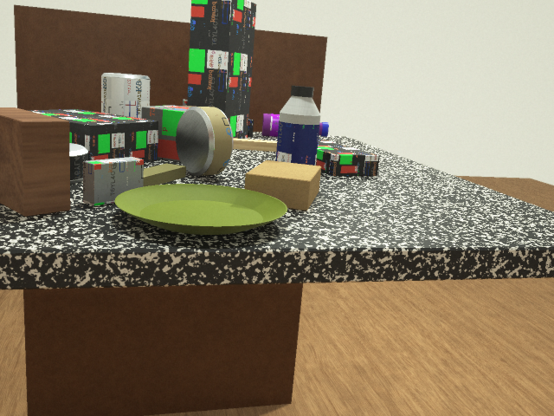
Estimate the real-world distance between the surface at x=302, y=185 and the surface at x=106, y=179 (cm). approx. 19 cm
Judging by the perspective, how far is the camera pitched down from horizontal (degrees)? approx. 14°
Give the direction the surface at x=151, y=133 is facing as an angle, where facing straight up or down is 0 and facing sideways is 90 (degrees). approx. 90°
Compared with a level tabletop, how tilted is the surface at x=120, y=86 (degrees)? approx. 90°
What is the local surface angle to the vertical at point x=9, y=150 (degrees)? approx. 0°
